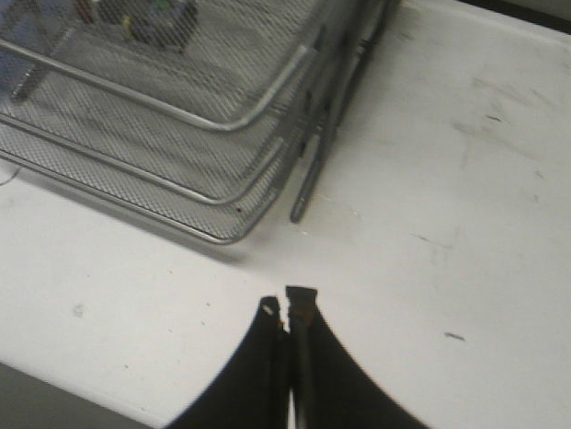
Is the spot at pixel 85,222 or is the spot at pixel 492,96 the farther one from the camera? spot at pixel 492,96
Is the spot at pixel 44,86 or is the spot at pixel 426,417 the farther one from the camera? spot at pixel 44,86
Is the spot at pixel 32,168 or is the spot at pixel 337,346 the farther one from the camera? spot at pixel 32,168
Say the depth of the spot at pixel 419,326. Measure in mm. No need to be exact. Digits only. 352
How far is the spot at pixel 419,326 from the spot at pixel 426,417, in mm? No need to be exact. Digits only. 63
